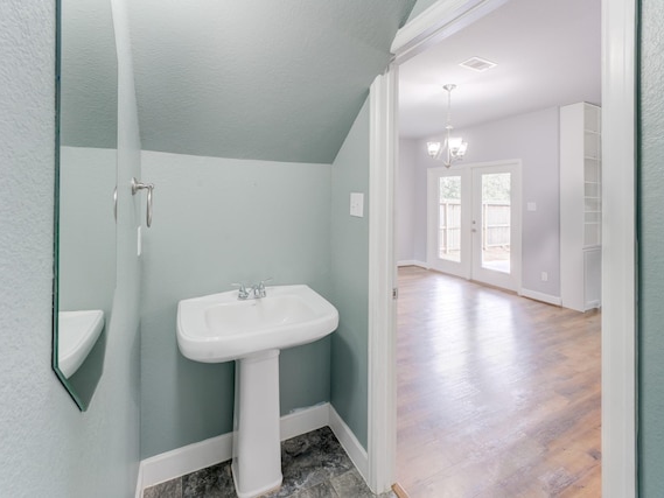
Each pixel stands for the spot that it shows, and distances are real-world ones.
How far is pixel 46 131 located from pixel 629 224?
3.20 feet

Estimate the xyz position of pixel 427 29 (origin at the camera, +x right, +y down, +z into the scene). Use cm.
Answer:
(35, -80, 123)

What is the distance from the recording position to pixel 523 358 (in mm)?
2908

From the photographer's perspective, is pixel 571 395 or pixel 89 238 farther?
pixel 571 395

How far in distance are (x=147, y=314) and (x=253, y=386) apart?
1.98 ft

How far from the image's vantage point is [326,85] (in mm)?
1477

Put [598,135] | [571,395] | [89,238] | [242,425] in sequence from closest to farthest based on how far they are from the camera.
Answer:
1. [89,238]
2. [242,425]
3. [571,395]
4. [598,135]

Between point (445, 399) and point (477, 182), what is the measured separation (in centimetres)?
427

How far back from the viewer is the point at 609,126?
27.2 inches

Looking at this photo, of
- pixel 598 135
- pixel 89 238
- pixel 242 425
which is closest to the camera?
pixel 89 238

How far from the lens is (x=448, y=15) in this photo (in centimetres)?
115

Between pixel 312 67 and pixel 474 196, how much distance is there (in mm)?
4958

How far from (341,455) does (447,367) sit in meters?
1.31

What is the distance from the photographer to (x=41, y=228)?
1.37ft

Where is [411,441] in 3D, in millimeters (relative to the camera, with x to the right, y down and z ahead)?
(445, 1083, 1905)

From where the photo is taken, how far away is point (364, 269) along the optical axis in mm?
1605

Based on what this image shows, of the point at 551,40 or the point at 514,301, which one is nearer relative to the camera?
the point at 551,40

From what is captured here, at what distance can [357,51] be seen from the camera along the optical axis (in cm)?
137

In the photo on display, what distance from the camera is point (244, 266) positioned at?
177 cm

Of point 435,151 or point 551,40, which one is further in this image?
point 435,151

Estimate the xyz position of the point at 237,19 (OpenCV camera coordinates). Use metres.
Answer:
(-0.34, -0.82, 1.20)

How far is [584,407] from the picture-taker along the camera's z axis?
2.22m

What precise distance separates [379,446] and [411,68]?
3176 millimetres
